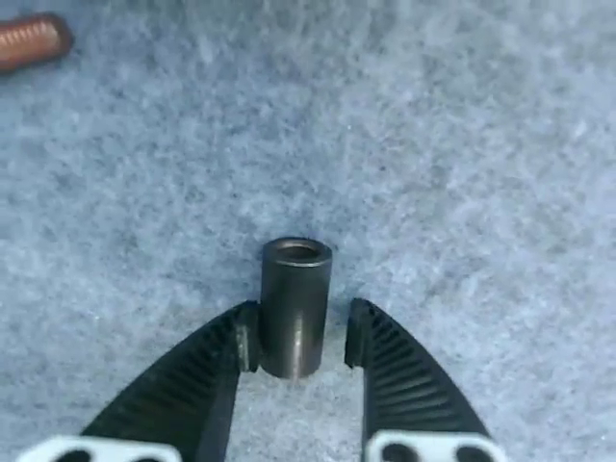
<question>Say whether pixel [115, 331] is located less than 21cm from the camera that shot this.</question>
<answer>yes</answer>
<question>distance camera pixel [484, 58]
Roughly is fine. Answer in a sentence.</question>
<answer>I'd say 10cm.</answer>
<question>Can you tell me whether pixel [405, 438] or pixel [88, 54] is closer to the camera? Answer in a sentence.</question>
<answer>Pixel [405, 438] is nearer the lens.</answer>
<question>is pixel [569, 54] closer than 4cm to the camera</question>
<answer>no</answer>
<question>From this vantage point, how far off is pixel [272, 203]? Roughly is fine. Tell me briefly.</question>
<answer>Looks like 12cm.</answer>
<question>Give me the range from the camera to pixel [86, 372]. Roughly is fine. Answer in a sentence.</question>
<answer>It's 14cm away.</answer>
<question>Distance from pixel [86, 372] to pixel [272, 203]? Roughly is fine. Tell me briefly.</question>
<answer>Around 9cm, point to point.</answer>
